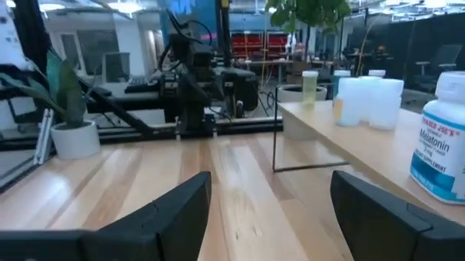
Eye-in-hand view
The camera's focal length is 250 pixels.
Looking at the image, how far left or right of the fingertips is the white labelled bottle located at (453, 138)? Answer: right: 11.7 centimeters
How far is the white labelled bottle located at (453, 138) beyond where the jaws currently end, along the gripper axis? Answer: approximately 4.8 centimeters
